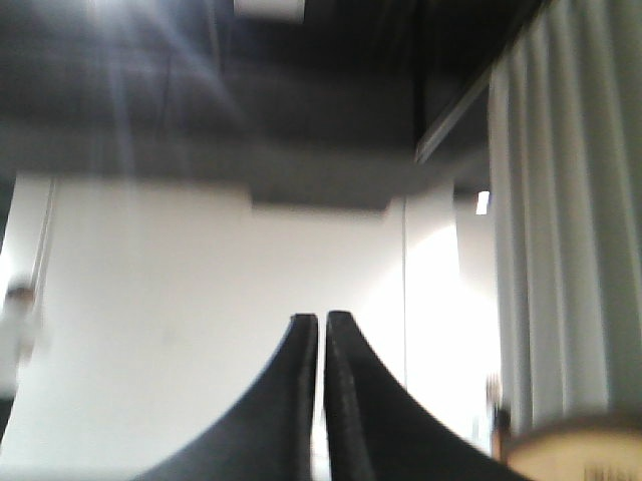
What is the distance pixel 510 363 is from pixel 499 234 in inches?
16.65

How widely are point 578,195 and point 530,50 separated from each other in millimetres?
580

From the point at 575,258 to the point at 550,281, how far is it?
144 millimetres

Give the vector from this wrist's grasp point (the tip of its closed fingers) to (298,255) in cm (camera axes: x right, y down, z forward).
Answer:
(-17.7, 16.4, 313.5)

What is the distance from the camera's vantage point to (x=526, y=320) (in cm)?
155.2

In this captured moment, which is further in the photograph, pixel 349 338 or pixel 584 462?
pixel 584 462

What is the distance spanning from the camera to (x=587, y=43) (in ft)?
4.50

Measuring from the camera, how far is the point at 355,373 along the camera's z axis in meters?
0.09

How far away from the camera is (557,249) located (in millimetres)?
1417

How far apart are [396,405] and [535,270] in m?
1.58

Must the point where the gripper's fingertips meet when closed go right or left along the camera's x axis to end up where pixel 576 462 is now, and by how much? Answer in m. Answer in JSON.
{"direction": "right", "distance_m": 0.522}

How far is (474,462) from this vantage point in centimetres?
6.2

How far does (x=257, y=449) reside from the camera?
2.50 inches

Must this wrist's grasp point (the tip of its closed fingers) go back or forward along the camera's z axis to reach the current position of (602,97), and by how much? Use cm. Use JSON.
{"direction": "forward", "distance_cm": 118.1}

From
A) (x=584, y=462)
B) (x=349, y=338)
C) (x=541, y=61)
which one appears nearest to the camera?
(x=349, y=338)

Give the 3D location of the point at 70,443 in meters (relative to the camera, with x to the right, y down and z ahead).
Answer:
(-1.440, 1.231, 2.814)

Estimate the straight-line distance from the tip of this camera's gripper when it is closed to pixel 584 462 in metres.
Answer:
1.13

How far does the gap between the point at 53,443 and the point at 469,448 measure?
3.37 m

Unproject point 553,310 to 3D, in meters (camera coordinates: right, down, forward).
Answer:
(0.655, 0.244, 1.445)

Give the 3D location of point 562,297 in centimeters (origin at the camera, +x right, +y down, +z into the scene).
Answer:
(64.9, 19.6, 137.6)

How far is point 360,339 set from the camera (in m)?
0.10

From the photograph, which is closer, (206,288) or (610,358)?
(610,358)

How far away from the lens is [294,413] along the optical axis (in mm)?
74

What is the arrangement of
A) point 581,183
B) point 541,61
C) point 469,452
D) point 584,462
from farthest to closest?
point 541,61 → point 581,183 → point 584,462 → point 469,452

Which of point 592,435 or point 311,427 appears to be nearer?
point 311,427

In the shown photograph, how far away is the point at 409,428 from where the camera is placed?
7.1 cm
